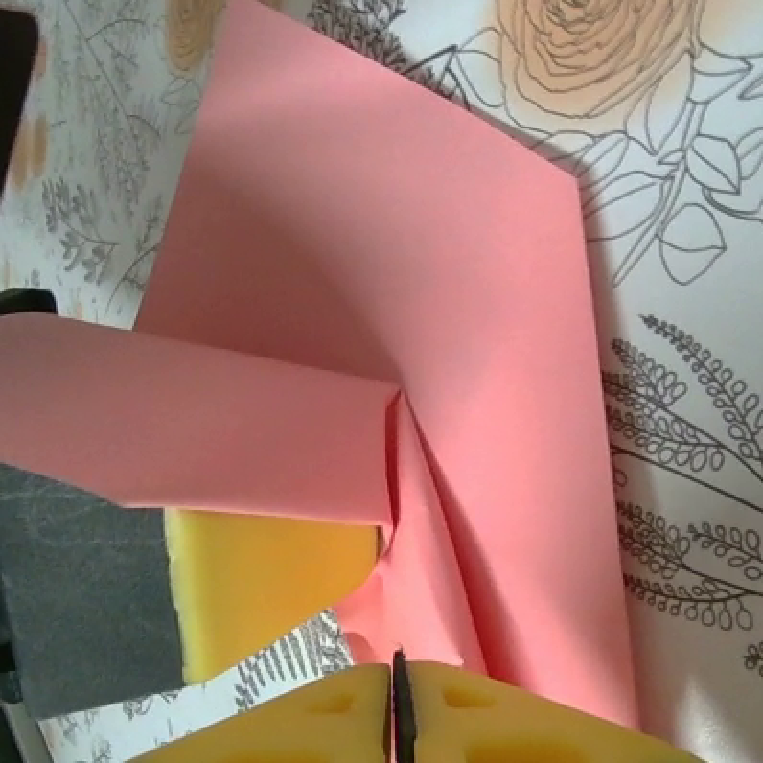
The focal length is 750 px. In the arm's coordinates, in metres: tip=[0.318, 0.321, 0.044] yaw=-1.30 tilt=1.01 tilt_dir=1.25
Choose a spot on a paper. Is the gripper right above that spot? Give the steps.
Paper: at (407, 255)
Going straight down, the gripper lands at: (548, 654)
Offset right in the image ≈ -0.028 m
Offset up in the image ≈ 0.066 m
Image right, in the arm's axes = (cos(yaw), sin(yaw)) = (cos(-1.30), sin(-1.30)) = (0.267, -0.964)
Image up, in the arm's axes = (-sin(yaw), cos(yaw)) = (0.964, 0.267)
Move = offset right * image right + offset up * image up = -0.028 * (0.267, -0.964) + 0.066 * (0.964, 0.267) = (0.056, 0.045) m
New position = tip + move = (0.318, 0.321) + (0.056, 0.045) = (0.374, 0.366) m
Distance to move = sqrt(0.056^2 + 0.045^2) = 0.072 m
Lined up (within 0.02 m)? 0.072 >= 0.02, so no
